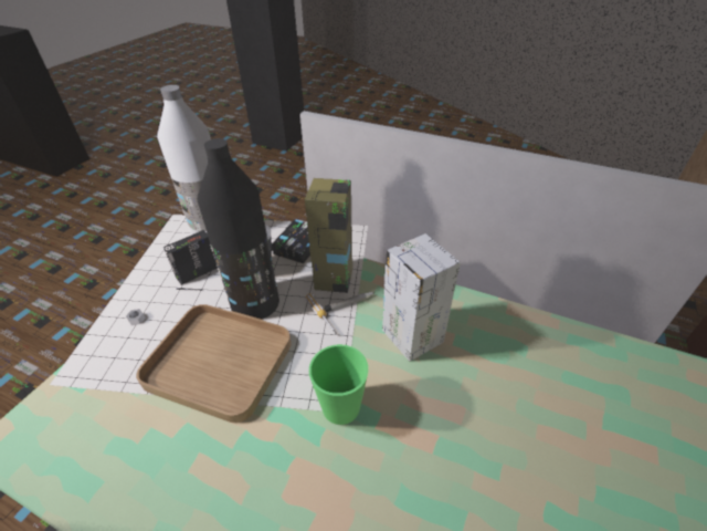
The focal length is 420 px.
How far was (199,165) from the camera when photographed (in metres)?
0.773

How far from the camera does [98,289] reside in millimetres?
1979

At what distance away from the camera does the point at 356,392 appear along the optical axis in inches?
20.87

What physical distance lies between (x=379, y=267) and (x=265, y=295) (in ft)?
0.790

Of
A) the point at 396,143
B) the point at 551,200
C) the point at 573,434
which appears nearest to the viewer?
the point at 573,434

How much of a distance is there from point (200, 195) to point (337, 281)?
0.286m

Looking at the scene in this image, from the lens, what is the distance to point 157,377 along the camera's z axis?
0.651 m

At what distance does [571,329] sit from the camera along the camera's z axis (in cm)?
71.7

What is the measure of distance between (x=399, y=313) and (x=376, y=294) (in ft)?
0.481

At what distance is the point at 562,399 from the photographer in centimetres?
62.0

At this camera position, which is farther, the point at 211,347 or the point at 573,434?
the point at 211,347

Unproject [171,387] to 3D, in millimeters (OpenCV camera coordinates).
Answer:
(-275, 185, 638)

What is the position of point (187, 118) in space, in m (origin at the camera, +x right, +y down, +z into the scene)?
(-0.289, -0.254, 0.733)

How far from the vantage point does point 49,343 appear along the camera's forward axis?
174.8 cm

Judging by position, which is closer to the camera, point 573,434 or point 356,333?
point 573,434

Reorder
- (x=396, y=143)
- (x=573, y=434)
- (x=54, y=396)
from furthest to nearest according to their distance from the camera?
(x=396, y=143), (x=54, y=396), (x=573, y=434)

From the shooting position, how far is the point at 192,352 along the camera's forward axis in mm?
686

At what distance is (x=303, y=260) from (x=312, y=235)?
0.147 m

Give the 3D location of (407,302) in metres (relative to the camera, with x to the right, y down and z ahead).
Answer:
(0.077, 0.053, 0.604)

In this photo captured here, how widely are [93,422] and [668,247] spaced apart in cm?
115.5

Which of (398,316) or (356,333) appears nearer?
(398,316)

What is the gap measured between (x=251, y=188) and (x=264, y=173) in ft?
7.391

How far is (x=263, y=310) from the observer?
28.63 inches
